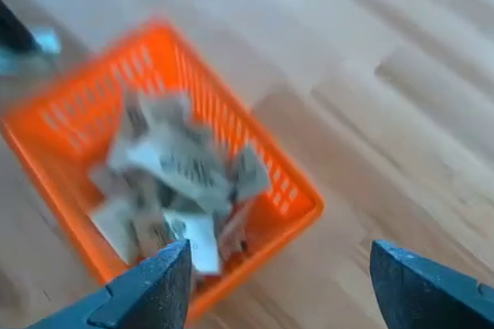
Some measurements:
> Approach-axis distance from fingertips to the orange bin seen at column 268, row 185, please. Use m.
0.101 metres
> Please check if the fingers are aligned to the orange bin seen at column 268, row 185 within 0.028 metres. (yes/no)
yes
